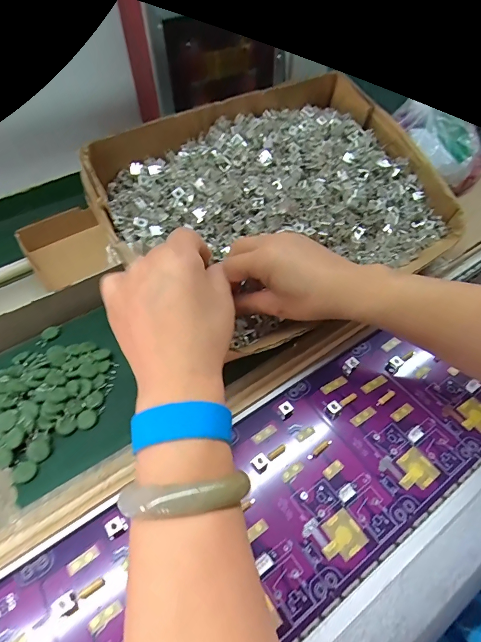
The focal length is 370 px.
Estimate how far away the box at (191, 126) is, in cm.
40.8
